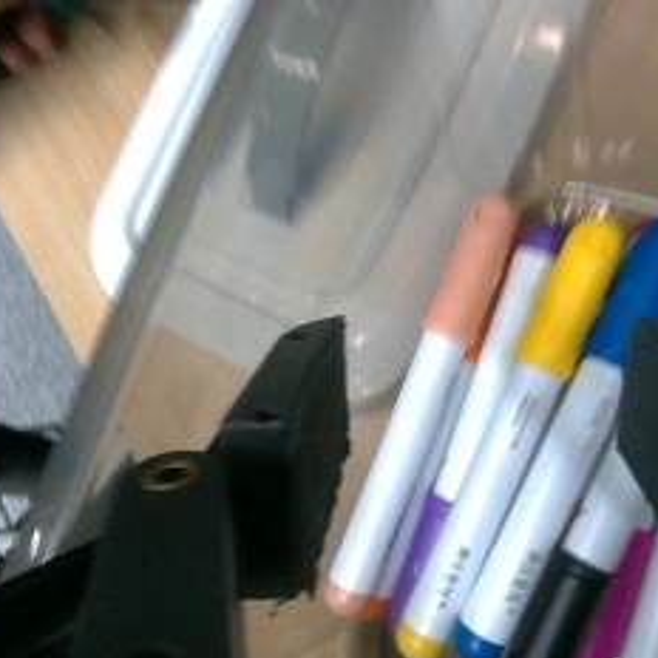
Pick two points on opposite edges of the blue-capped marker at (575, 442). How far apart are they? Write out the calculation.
Physical span ≈ 1.7 cm
Edge pixels: (548, 430), (602, 455)
Apparent span = √((602 − 548)² + (455 − 430)²) = 60 px
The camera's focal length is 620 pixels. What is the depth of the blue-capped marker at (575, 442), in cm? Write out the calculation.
Depth = focal length × physical span / apparent span = 620 × 1.7 / 60 = 17.6 cm
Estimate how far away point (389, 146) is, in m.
0.235
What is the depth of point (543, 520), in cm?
17.2
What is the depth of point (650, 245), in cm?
17.4
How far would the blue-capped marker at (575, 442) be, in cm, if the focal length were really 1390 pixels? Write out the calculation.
Depth = focal length × physical span / apparent span = 1390 × 1.7 / 60 = 39.4 cm
